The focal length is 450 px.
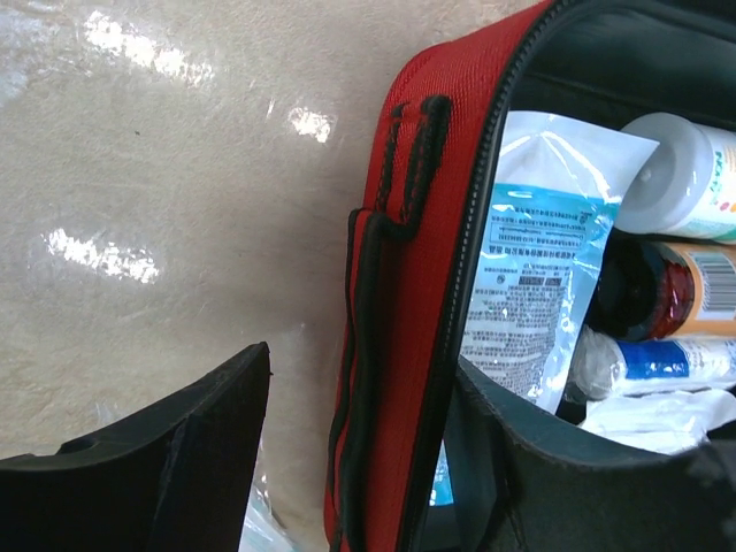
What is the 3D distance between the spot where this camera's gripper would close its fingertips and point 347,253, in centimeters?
4.8

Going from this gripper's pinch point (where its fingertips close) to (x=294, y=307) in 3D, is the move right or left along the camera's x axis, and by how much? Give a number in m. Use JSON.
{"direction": "left", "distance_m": 0.025}

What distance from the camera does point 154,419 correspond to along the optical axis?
0.282 ft

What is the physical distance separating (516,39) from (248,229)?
0.372 feet

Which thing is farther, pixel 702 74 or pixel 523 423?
pixel 702 74

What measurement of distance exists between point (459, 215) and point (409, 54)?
97 millimetres

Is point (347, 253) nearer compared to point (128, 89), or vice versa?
point (128, 89)

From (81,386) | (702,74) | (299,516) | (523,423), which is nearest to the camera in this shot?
(523,423)

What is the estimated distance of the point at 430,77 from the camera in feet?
0.428

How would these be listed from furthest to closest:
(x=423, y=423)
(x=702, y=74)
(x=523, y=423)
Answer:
(x=702, y=74), (x=423, y=423), (x=523, y=423)

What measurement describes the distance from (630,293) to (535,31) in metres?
0.134

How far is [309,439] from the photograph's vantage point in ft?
0.663

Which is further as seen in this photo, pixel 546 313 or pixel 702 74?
pixel 546 313

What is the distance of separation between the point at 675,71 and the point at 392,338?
126mm

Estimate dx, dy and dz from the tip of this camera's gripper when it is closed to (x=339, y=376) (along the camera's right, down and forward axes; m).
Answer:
(-0.007, 0.017, 0.043)

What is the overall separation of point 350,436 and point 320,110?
116mm

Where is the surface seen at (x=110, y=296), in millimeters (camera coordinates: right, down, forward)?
(-97, 6, 162)

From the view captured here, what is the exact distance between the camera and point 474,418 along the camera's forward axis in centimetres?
9.4

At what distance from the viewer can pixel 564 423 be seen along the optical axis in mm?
85

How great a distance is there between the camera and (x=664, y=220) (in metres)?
0.168

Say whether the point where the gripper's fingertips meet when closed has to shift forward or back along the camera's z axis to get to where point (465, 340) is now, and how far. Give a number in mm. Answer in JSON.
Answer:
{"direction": "forward", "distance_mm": 32}

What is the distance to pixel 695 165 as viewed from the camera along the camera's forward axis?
156 millimetres

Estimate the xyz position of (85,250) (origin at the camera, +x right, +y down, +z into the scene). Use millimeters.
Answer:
(-102, -10, 156)

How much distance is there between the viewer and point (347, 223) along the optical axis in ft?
0.590

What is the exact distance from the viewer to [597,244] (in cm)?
18.4

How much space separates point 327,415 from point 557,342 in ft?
0.351

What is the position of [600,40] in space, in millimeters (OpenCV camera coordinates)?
(65, -69, 127)
